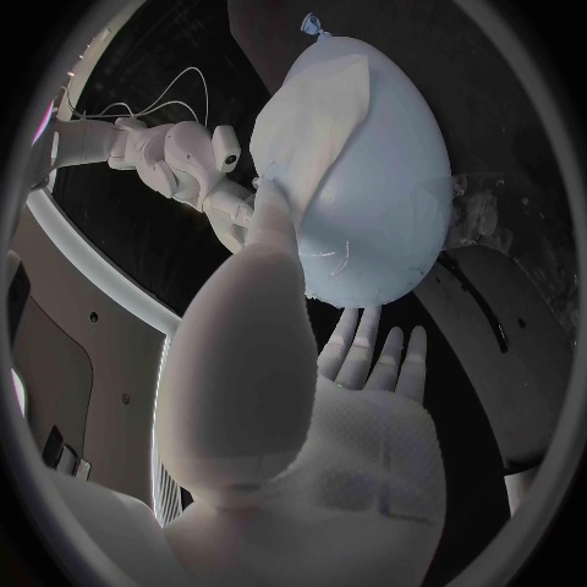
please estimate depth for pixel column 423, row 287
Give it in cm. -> Approx. 23.9 cm.
